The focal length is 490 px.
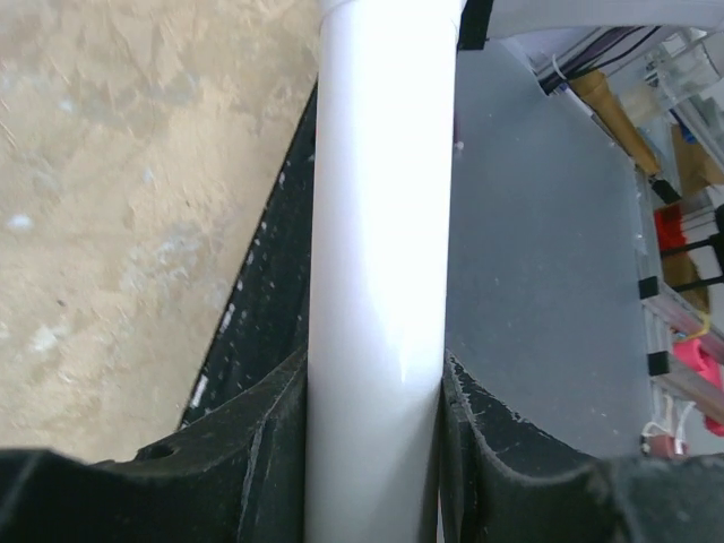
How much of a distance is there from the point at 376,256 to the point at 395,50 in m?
0.046

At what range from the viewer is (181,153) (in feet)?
1.042

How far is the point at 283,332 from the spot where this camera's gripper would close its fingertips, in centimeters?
17.2

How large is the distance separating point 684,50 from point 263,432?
35.15 inches

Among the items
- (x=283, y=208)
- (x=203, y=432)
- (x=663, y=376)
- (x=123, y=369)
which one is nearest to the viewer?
(x=203, y=432)

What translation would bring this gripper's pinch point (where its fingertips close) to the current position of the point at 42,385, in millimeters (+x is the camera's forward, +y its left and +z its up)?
(87, 152, -27)

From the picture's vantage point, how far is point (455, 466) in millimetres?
86

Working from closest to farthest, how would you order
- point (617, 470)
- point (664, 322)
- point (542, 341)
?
point (617, 470) → point (542, 341) → point (664, 322)

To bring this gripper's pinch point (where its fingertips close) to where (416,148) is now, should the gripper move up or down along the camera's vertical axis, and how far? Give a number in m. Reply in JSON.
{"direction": "up", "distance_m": 0.053}

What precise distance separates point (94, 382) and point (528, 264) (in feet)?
1.321

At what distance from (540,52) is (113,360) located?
0.664 meters

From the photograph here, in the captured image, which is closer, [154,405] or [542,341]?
[154,405]

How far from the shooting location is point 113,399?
0.249 meters

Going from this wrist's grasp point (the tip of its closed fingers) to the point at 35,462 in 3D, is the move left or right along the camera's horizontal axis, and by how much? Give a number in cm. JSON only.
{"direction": "left", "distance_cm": 2.9}

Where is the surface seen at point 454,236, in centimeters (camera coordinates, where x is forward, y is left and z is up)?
(44.1, -8.5, 3.2)

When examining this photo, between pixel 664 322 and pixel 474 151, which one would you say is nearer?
pixel 474 151

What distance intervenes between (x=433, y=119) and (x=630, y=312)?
60.1 cm

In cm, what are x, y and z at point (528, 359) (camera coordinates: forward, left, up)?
(44.5, -15.7, -8.3)

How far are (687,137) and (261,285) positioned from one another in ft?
4.212

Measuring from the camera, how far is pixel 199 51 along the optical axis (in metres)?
0.354

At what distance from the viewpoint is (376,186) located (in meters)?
0.105

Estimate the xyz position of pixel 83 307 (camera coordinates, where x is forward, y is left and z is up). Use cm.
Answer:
(25.6, 14.0, -1.8)

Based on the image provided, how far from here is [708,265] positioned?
1966 millimetres

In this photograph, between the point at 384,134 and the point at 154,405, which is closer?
the point at 384,134

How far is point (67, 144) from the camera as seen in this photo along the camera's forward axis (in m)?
0.279

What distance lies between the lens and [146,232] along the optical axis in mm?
287

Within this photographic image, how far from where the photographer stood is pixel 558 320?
1.633ft
